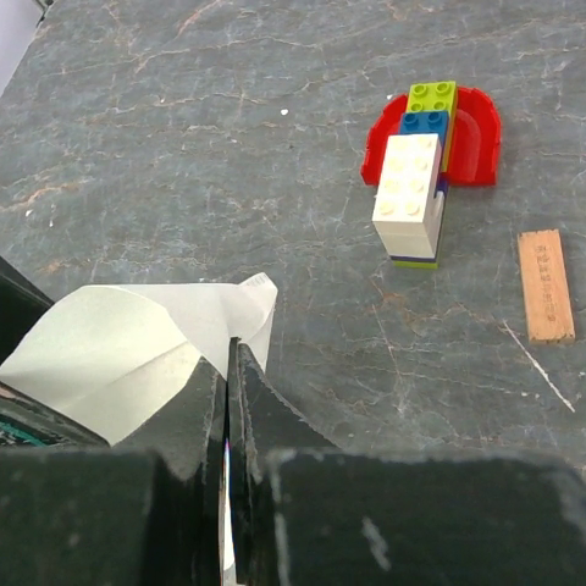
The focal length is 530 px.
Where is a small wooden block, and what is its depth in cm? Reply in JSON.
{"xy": [543, 277], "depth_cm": 33.8}
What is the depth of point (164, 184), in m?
0.538
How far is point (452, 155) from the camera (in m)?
0.380
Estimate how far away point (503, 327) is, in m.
0.352
